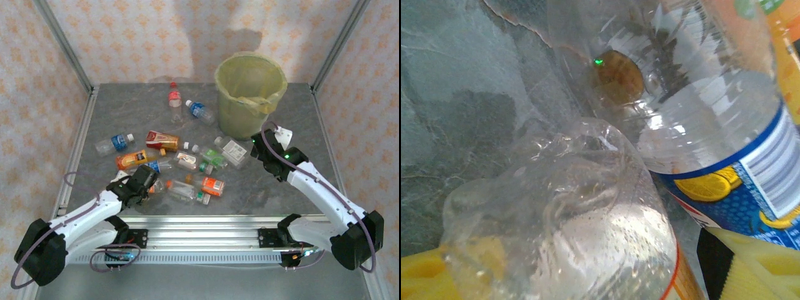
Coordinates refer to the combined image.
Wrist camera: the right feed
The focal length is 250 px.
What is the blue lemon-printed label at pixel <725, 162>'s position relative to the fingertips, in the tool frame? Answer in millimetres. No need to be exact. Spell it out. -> right: forty-four millimetres, up: thirty millimetres, forward: seven millimetres
